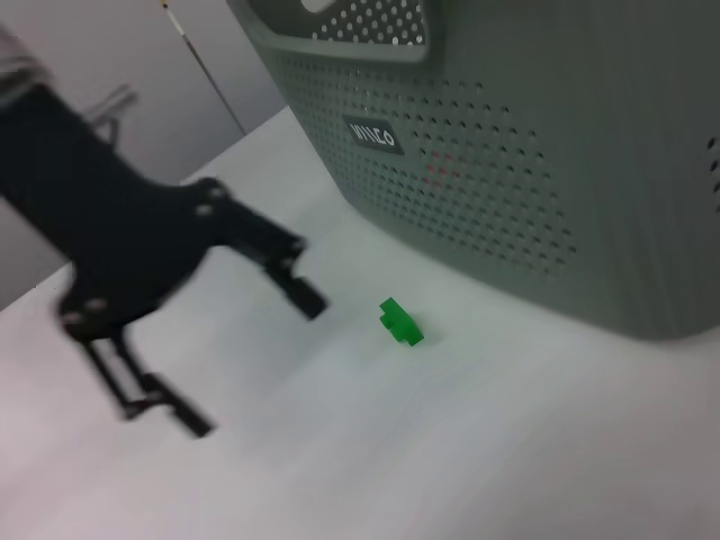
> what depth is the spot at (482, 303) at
About 39.7 centimeters.
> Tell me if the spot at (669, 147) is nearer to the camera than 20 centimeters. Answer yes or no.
No.
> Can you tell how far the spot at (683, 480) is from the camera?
About 27.0 centimeters.
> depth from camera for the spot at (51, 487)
About 45.2 centimeters.
